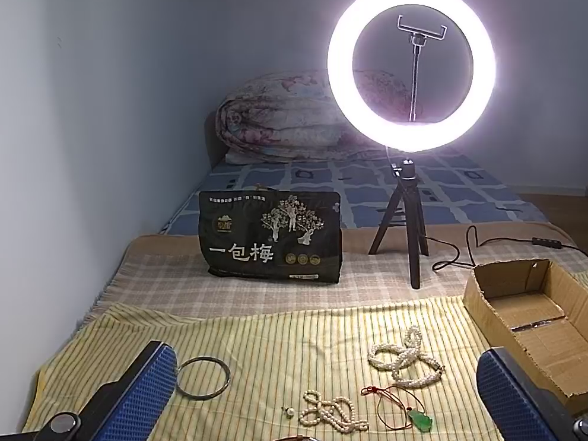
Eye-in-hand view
Measured against the green pendant, the black bag at [253, 234] falls to the left in the image.
To reach the cardboard box at [569, 344], the green pendant would have to move horizontally in the image, toward the right.
Toward the cardboard box at [569, 344], the black bag at [253, 234] must move in the image in this vertical direction: down.
the depth move for the black bag at [253, 234] to reach the green pendant, relative to the camera, is closer
